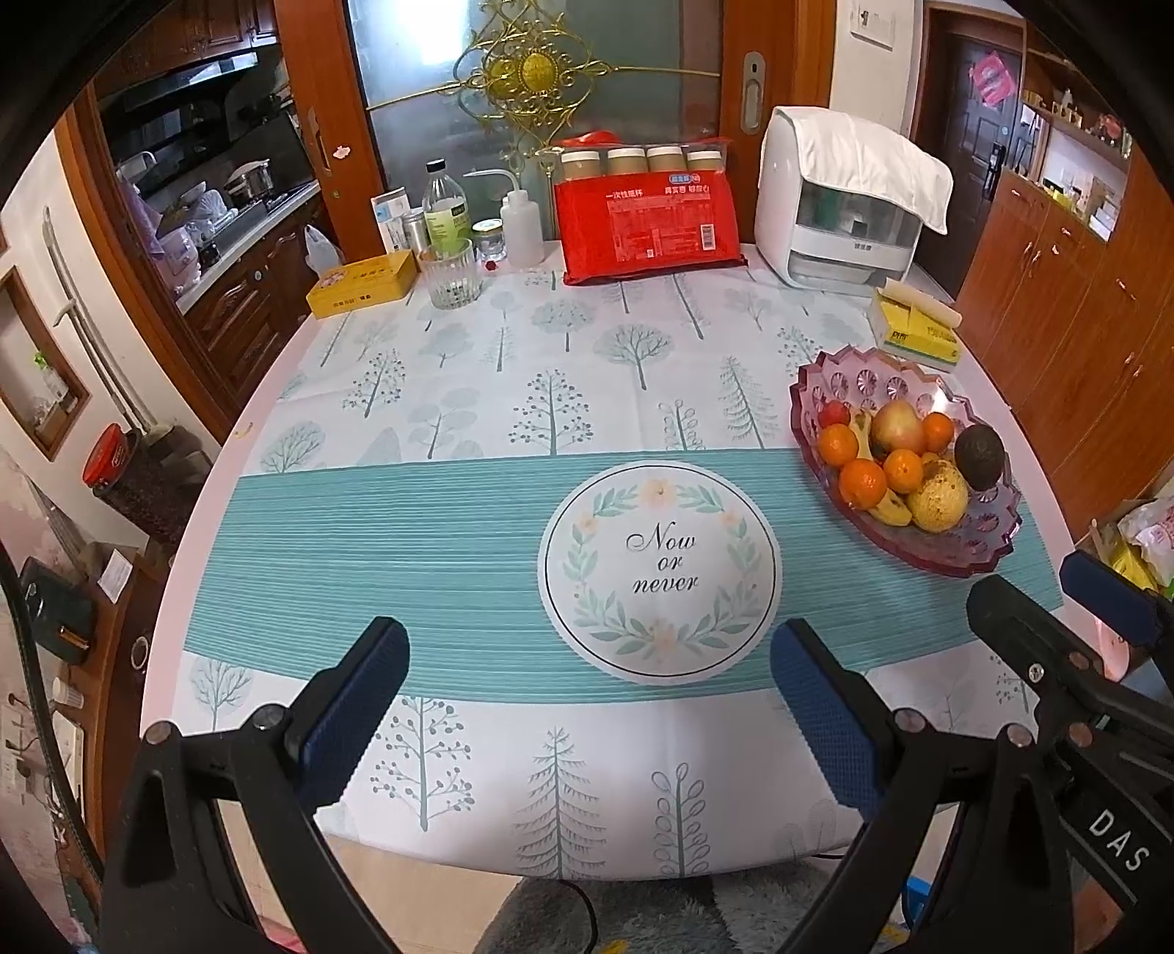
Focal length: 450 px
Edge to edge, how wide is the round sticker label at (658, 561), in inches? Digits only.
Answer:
8.1
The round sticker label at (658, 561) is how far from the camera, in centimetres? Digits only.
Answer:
36.9
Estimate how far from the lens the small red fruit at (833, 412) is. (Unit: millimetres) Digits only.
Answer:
376
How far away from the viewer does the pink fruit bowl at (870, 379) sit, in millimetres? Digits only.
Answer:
420
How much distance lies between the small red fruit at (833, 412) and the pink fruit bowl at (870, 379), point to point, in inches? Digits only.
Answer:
4.3
